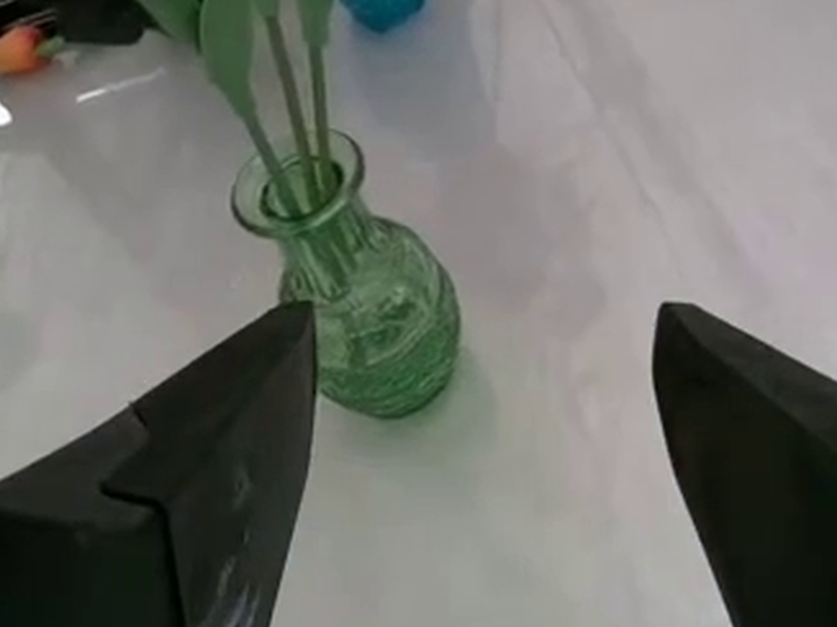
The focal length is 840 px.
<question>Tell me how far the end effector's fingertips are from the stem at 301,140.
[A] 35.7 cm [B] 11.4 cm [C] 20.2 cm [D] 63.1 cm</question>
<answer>[C]</answer>
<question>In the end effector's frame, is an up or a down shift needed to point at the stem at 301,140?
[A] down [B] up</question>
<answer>[A]</answer>
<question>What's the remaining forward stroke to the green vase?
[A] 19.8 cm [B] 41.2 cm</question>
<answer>[A]</answer>
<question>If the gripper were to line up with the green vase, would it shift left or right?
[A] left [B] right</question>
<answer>[A]</answer>
